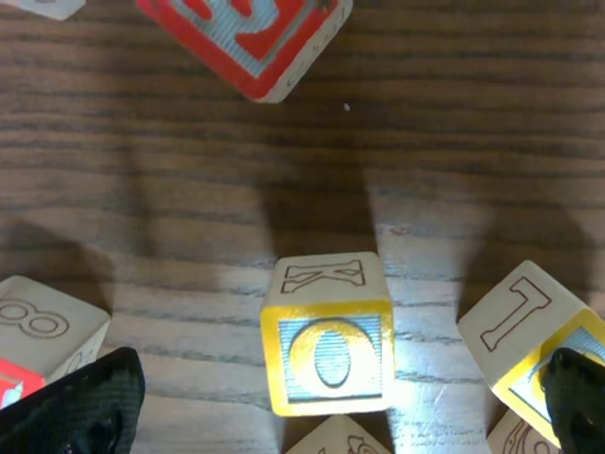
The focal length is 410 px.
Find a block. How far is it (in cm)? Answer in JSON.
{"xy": [328, 314], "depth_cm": 9.0}
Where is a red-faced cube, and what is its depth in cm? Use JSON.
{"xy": [257, 38], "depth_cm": 7.3}
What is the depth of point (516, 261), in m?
0.12
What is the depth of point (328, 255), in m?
0.12
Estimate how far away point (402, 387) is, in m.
0.13
